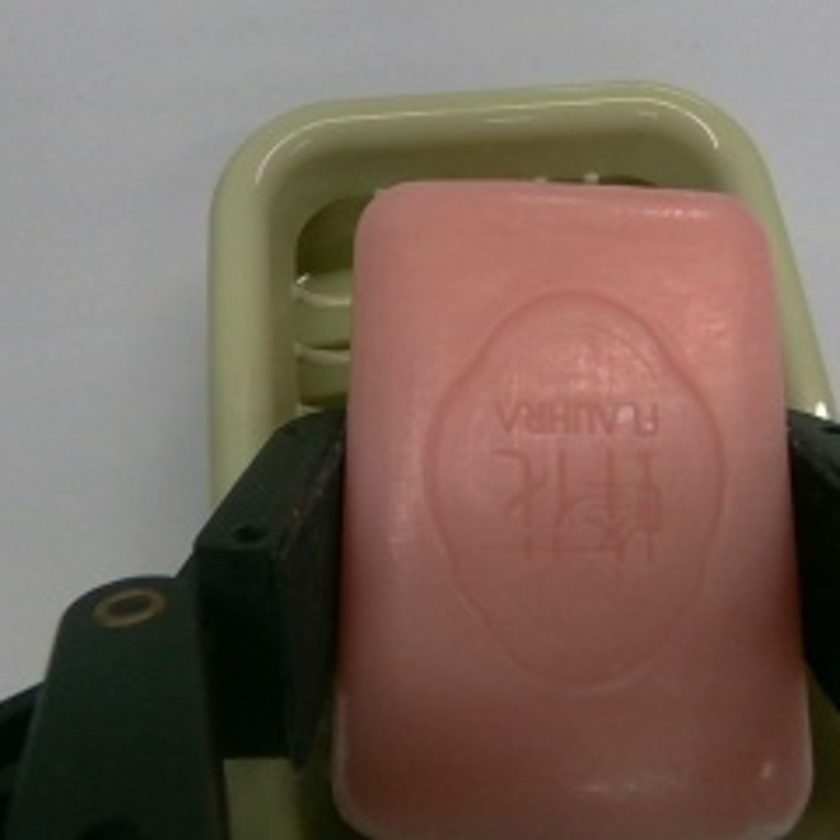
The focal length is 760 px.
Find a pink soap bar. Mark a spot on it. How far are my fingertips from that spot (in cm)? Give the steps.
Where the fingertips would meet: pixel (541, 470), depth ~ 11.4 cm
Pink soap bar: pixel (572, 670), depth ~ 7.7 cm
Forward = object depth - fingertip depth = 7.7 - 11.4 = -3.7 cm
Right of the fingertips ~ 0.0 cm
Down from the fingertips ~ 1.8 cm
Straight-line distance = sqrt(forward**2 + right**2 + down**2) = sqrt((-3.7)**2 + 0.0**2 + 1.8**2) = 4.1 cm
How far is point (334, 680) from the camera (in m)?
0.082
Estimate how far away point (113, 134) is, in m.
0.151
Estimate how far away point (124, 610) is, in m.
0.065
